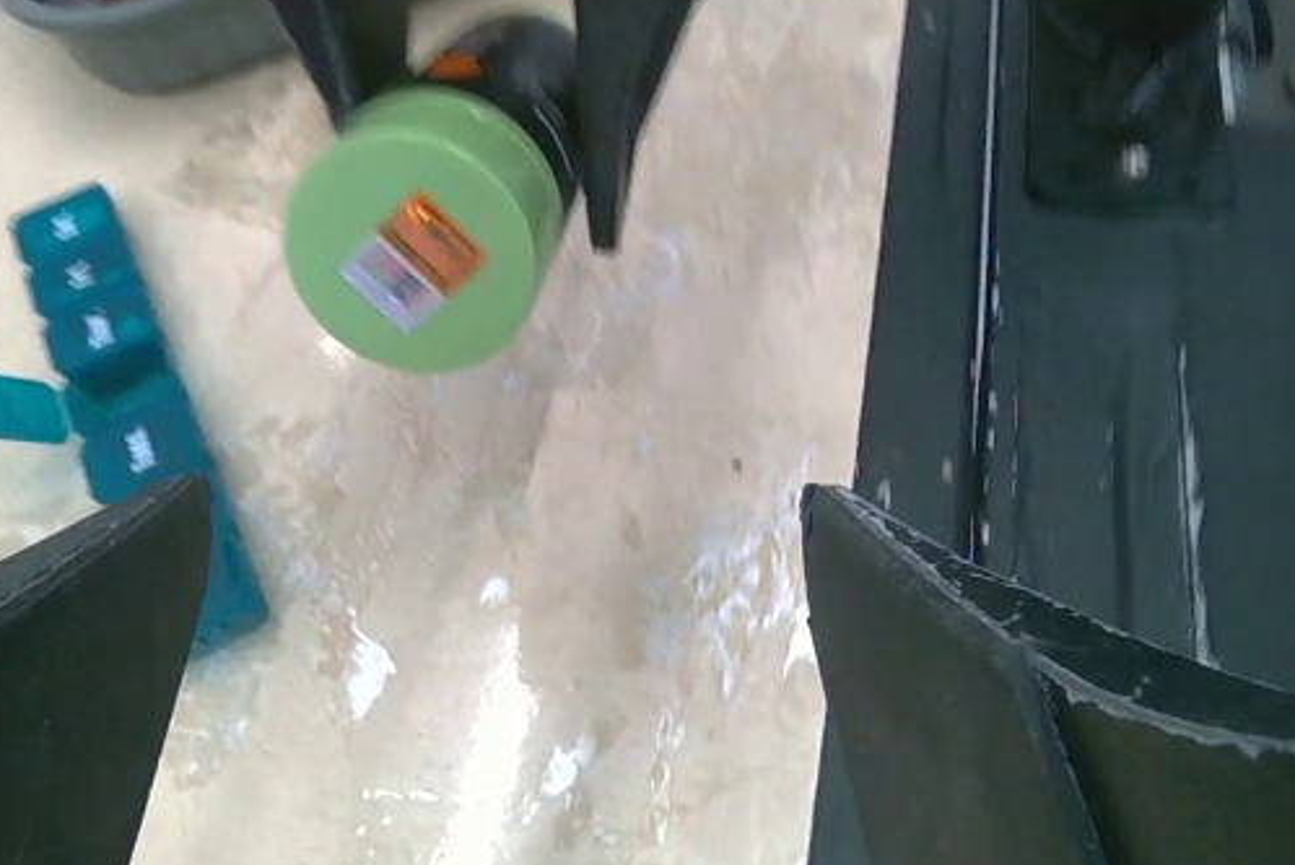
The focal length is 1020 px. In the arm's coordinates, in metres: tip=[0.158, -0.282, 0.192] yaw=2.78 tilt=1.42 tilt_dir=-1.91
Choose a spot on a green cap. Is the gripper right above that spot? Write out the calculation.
Green cap: at (424, 222)
Going straight down, the gripper lands at: (613, 759)
Gap right in the image: about -0.017 m
Gap up in the image: about 0.059 m
Image right, in the arm's axes = (cos(yaw), sin(yaw)) = (cos(2.78), sin(2.78)) = (-0.935, 0.354)
Image up, in the arm's axes = (-sin(yaw), cos(yaw)) = (-0.354, -0.935)
Move = gap right * image right + gap up * image up = -0.017 * (-0.935, 0.354) + 0.059 * (-0.354, -0.935) = (-0.005, -0.061) m
Target = tip + move = (0.158, -0.282) + (-0.005, -0.061) = (0.153, -0.343) m
Length of the move = sqrt((-0.005)^2 + (-0.061)^2) = 0.061 m
Lined up (within 0.02 m)? 0.061 >= 0.02, so no
